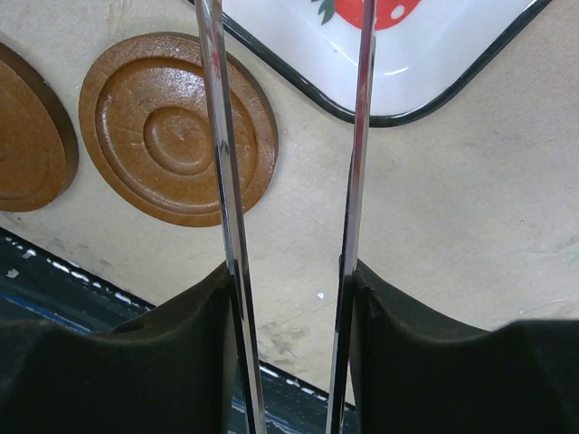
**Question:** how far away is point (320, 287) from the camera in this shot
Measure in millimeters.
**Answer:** 258 millimeters

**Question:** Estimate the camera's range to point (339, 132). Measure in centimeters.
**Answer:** 19.4 centimeters

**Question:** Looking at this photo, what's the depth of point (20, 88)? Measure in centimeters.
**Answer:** 18.5 centimeters

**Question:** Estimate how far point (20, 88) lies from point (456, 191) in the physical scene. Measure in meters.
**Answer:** 0.246 meters

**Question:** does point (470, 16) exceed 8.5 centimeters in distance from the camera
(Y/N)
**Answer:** Y

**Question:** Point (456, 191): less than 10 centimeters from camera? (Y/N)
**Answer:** N

